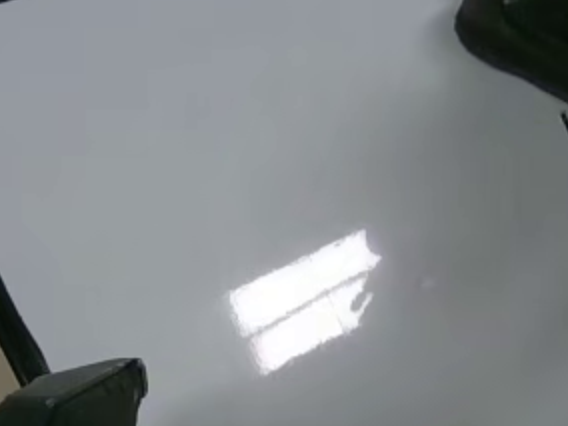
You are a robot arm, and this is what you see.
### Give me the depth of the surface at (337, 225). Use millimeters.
155 millimeters.

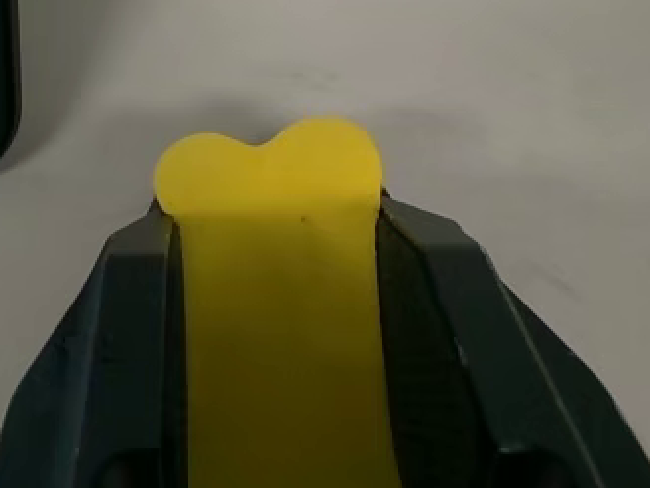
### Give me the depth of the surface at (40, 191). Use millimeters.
104 millimeters.

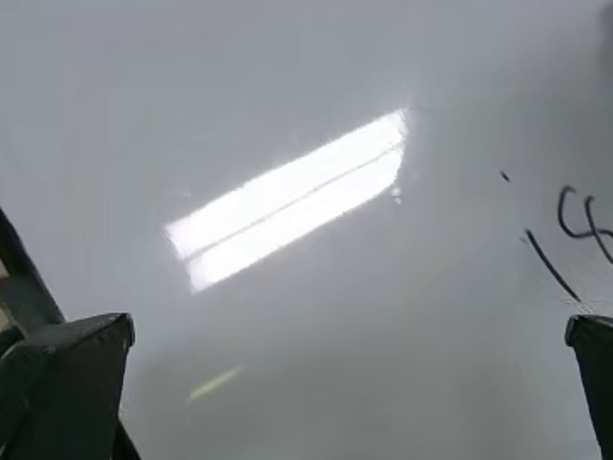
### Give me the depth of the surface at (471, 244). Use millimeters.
181 millimeters.

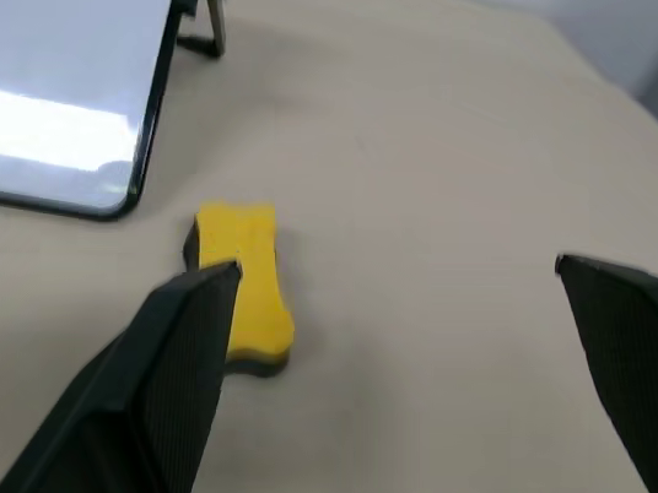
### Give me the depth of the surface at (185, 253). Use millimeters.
189 millimeters.

